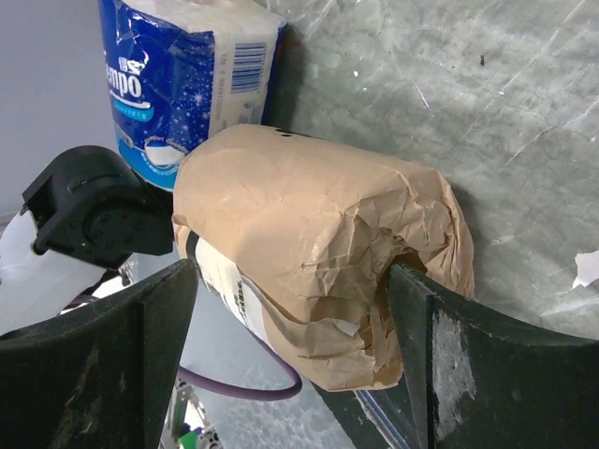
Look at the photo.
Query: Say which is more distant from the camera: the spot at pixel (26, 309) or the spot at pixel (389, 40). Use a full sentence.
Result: Of the spot at pixel (26, 309) and the spot at pixel (389, 40), the more distant from the viewpoint is the spot at pixel (26, 309).
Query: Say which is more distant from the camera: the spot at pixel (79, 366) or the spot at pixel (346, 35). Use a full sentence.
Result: Of the spot at pixel (79, 366) and the spot at pixel (346, 35), the more distant from the viewpoint is the spot at pixel (346, 35).
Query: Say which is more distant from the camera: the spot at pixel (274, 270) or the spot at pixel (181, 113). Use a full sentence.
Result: Of the spot at pixel (274, 270) and the spot at pixel (181, 113), the more distant from the viewpoint is the spot at pixel (181, 113).
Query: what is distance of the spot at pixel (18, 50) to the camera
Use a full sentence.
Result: The range from the camera to the spot at pixel (18, 50) is 0.42 meters.
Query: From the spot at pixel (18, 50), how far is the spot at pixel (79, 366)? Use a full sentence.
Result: The spot at pixel (18, 50) and the spot at pixel (79, 366) sit about 0.51 meters from each other.
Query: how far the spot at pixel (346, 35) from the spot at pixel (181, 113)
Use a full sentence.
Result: The segment joining the spot at pixel (346, 35) and the spot at pixel (181, 113) has a length of 0.11 meters.
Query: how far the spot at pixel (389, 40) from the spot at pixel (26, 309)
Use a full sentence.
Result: The distance separating the spot at pixel (389, 40) and the spot at pixel (26, 309) is roughly 0.29 meters.
